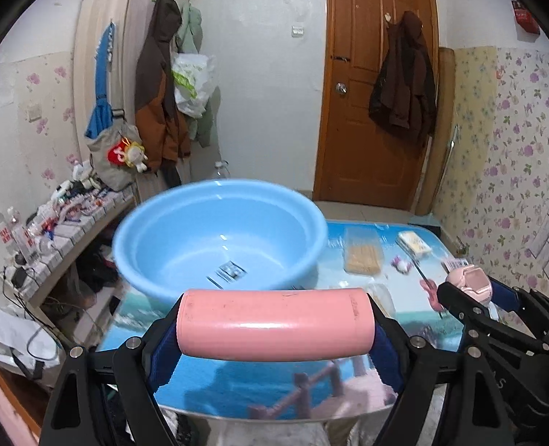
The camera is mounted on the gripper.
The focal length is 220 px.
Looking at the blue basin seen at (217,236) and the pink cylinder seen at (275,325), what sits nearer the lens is the pink cylinder.
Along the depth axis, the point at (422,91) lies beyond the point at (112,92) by 0.359 m.
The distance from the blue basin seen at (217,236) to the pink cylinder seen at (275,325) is 0.298 m.
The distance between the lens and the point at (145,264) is 0.248 m.
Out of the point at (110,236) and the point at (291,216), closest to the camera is the point at (291,216).
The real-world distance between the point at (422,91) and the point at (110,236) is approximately 2.067 m.
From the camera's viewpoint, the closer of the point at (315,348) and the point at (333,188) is the point at (315,348).
